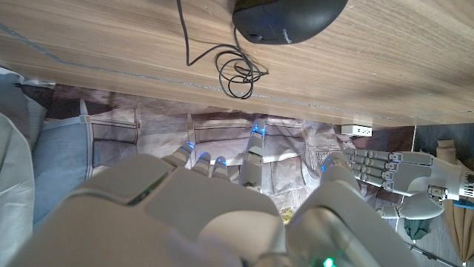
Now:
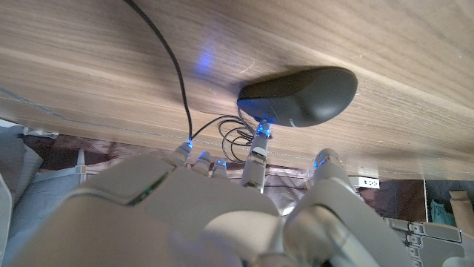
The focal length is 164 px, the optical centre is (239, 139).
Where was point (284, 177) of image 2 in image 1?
[282, 127]
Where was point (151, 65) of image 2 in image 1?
out of view
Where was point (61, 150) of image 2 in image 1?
[62, 100]
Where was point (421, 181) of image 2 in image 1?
[413, 128]
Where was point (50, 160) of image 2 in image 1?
[54, 110]
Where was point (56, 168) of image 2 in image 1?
[62, 117]
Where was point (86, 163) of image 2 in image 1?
[89, 113]
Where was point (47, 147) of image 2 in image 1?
[47, 98]
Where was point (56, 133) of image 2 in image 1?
[53, 83]
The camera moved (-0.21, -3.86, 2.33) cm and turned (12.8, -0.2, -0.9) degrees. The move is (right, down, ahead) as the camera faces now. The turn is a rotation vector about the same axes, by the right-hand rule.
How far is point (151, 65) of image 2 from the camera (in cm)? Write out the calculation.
In image 1: out of view, so can't triangulate
Depth by eye ≈ 14.8 cm
